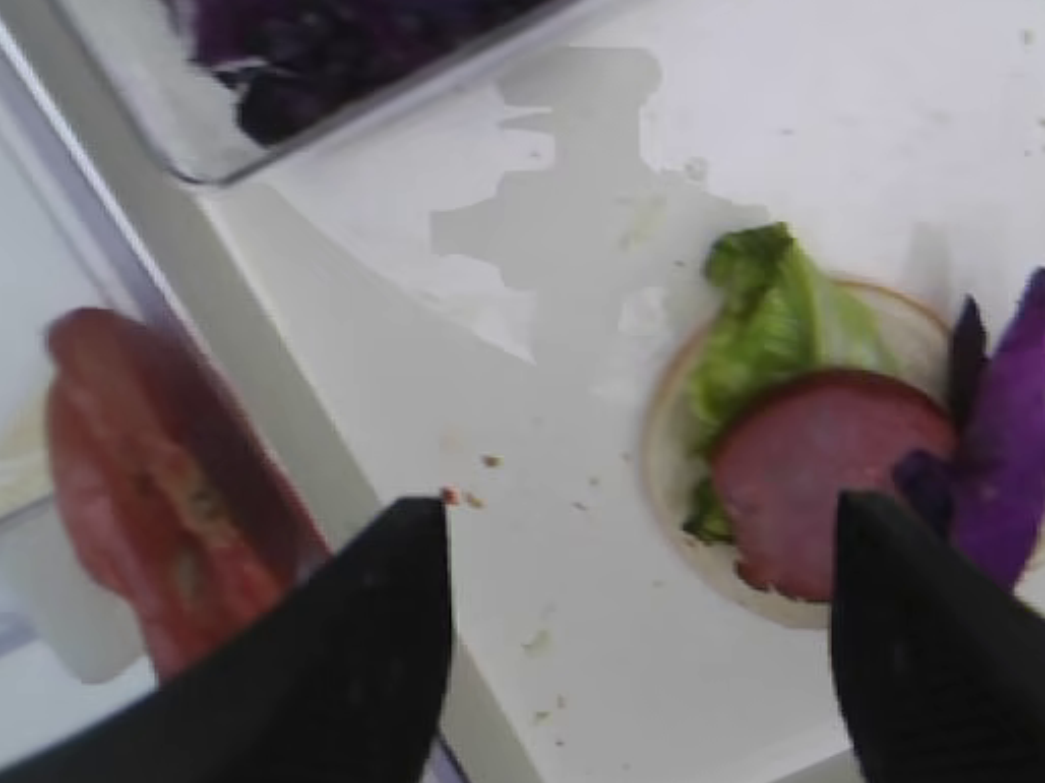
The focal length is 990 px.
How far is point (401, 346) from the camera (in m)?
0.261
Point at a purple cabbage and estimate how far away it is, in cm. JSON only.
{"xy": [985, 497], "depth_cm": 22.6}
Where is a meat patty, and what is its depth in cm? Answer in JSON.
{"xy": [830, 434], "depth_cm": 23.2}
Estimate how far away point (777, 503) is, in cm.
23.9
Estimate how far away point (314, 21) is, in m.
0.213
